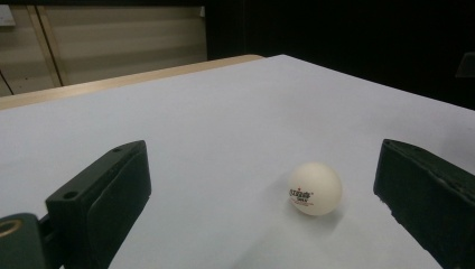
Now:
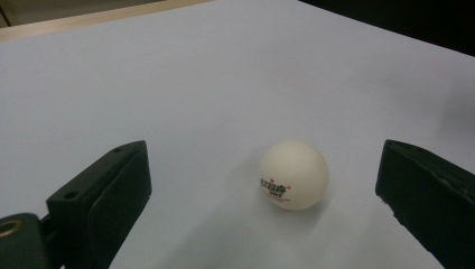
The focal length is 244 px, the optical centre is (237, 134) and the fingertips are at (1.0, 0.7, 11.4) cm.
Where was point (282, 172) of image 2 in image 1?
[306, 182]
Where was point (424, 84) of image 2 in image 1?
[422, 129]
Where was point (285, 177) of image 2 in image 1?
[309, 185]
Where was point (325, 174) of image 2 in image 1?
[339, 188]
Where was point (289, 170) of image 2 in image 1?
[312, 181]
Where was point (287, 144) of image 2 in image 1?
[309, 163]
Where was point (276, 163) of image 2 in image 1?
[301, 175]
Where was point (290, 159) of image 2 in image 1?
[313, 173]
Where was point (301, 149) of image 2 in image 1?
[321, 167]
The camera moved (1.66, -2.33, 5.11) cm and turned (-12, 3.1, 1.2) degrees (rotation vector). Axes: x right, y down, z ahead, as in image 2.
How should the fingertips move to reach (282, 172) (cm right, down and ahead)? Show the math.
Match in image 1: (306, 182)
Lens distortion: small
Corrected for the turn = (306, 182) rotated by (12, -3.1, -1.2) degrees = (291, 129)
Parallax in y = 129 − 172 = -43 px
Pixels from centre = 129 − 134 = -5 px
Depth = (focal length × move down − pixels from centre × move ahead) ÷ parallax = (244 × (-2.33) − (-5) × 5.11) ÷ (-43) = (-568.52 − (-25.55)) ÷ (-43) = -542.97 ÷ (-43) = 12.6 cm
Right of the camera = (x − centre x) × depth ÷ focal length = (282 − 237) × 12.6 ÷ 244 = 2.3 cm
Down from the camera = (y − centre y) × depth ÷ focal length = (172 − 134) × 12.6 ÷ 244 = 2.0 cm
From the fingertips = (right, down, depth) − fingertips = (2.3, 2.0, 12.6) − (1.0, 0.7, 11.4) = (1.3, 1.3, 1.2) cm
Would the fingertips close on that exact spot? maybe
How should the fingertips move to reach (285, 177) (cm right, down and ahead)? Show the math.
Match in image 1: (309, 185)
Lens distortion: small
Corrected for the turn = (309, 185) rotated by (12, -3.1, -1.2) degrees = (294, 131)
Parallax in y = 131 − 177 = -46 px
Pixels from centre = 131 − 134 = -3 px
Depth = (focal length × move down − pixels from centre × move ahead) ÷ parallax = (244 × (-2.33) − (-3) × 5.11) ÷ (-46) = (-568.52 − (-15.33)) ÷ (-46) = -553.19 ÷ (-46) = 12.0 cm
Right of the camera = (x − centre x) × depth ÷ focal length = (285 − 237) × 12.0 ÷ 244 = 2.4 cm
Down from the camera = (y − centre y) × depth ÷ focal length = (177 − 134) × 12.0 ÷ 244 = 2.1 cm
From the fingertips = (right, down, depth) − fingertips = (2.4, 2.1, 12.0) − (1.0, 0.7, 11.4) = (1.4, 1.4, 0.6) cm
Would the fingertips close on that exact spot? maybe
